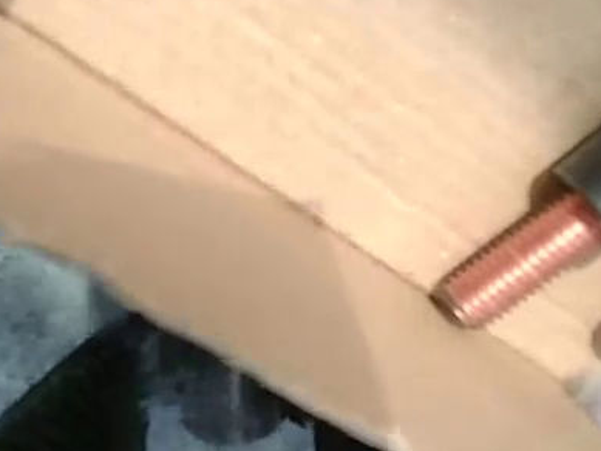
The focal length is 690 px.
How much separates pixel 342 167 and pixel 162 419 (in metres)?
0.053

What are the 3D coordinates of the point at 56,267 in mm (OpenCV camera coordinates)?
(-37, 7, 105)

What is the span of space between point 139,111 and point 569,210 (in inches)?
2.45

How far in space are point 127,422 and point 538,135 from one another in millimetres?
71

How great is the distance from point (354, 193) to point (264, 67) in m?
0.023

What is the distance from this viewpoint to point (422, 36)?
0.311 feet

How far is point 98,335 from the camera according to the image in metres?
0.109

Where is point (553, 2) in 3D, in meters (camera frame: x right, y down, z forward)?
(0.034, -0.030, 0.094)

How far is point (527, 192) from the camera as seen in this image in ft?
0.349

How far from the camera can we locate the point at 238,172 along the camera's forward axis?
100mm

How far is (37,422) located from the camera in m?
0.087

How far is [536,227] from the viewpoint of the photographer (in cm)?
10.4

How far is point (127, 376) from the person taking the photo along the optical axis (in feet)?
0.343

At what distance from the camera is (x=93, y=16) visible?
0.297 feet

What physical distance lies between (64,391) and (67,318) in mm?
17

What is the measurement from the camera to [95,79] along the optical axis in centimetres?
9.3

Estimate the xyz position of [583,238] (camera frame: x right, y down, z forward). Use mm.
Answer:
(40, 2, 101)
